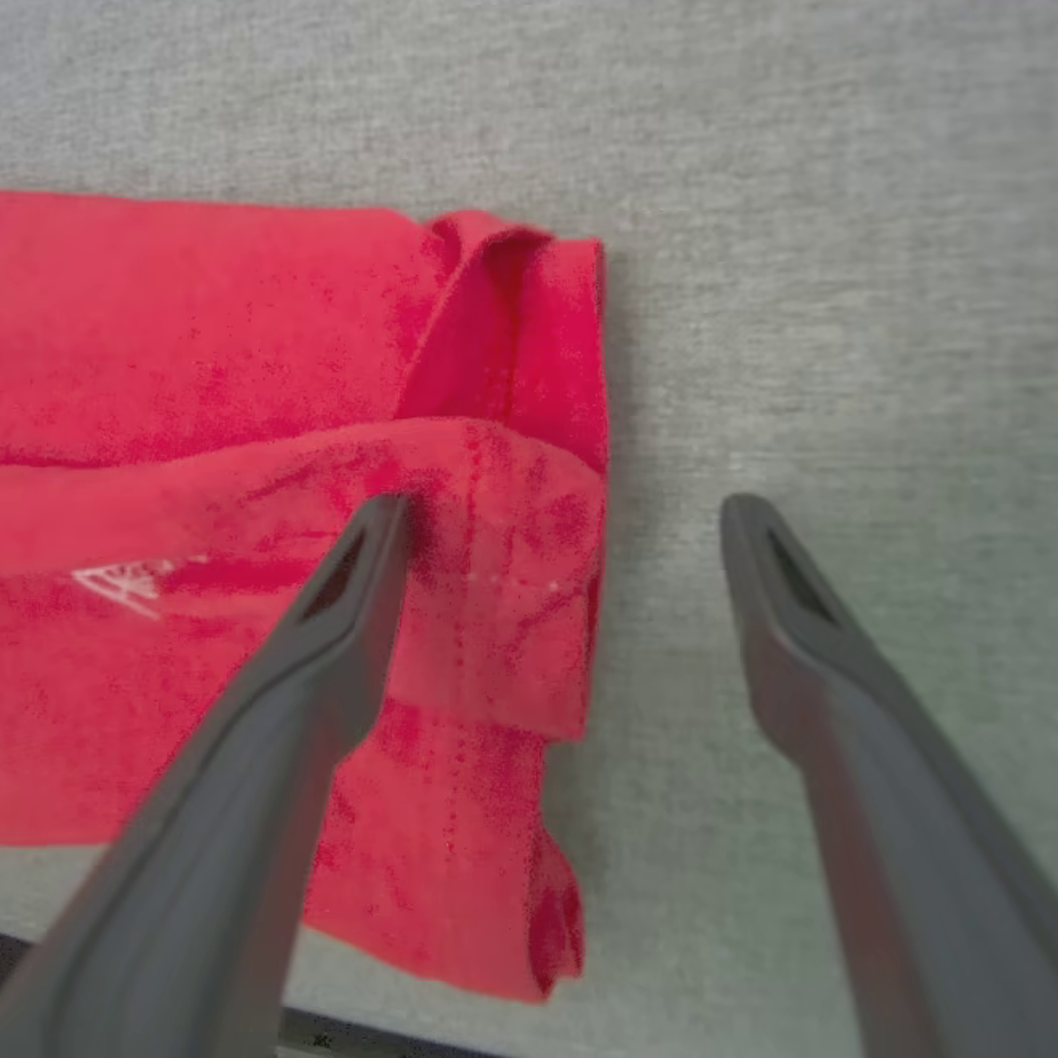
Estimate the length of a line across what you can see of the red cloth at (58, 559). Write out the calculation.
Real size ≈ 13.3 cm
Edges: (41, 842), (80, 198)
Size in pixels = √((80 - 41)² + (842 - 198)²) = 645 px
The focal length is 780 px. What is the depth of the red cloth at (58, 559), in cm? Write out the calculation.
Distance = focal length × real size / size in pixels = 780 × 13.3 / 645 = 16.1 cm
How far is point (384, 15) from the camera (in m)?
0.14
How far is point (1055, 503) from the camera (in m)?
0.11
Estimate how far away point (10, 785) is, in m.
0.16
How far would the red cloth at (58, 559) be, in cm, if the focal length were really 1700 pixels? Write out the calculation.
Distance = focal length × real size / size in pixels = 1700 × 13.3 / 645 = 35.1 cm
